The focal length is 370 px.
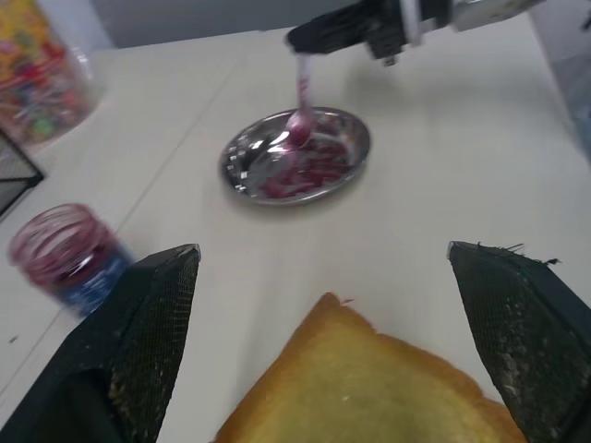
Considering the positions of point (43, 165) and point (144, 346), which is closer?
point (144, 346)

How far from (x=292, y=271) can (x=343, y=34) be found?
0.20 m

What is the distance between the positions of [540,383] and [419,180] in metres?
0.25

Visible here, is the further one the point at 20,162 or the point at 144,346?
the point at 20,162

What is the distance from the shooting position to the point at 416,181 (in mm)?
302

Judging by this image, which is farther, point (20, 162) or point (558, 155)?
point (20, 162)

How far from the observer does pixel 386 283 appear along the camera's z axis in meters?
0.24

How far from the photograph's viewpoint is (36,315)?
29.2 centimetres

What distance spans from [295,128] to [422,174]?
131mm

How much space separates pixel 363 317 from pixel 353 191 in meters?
0.12

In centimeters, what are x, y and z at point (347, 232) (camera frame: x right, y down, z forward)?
(4.0, 0.7, 28.1)

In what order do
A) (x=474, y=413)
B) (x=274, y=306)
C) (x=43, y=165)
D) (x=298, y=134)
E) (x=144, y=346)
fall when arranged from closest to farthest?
(x=144, y=346) → (x=474, y=413) → (x=274, y=306) → (x=298, y=134) → (x=43, y=165)

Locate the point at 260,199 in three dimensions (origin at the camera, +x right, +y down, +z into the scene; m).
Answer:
(-0.028, -0.020, 0.303)

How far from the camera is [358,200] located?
0.991ft

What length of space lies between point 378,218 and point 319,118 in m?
0.13

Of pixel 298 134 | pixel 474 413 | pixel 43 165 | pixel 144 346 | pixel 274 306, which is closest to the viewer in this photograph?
pixel 144 346

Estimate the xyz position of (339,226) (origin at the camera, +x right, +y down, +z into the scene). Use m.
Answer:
(0.034, 0.002, 0.288)

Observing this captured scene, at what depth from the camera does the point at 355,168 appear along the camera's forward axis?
0.986ft

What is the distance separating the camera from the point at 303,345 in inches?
8.05

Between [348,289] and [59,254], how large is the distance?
18.3 centimetres

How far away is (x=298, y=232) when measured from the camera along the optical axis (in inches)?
11.51

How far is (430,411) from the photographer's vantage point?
0.559ft

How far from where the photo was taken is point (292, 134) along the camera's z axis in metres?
0.36
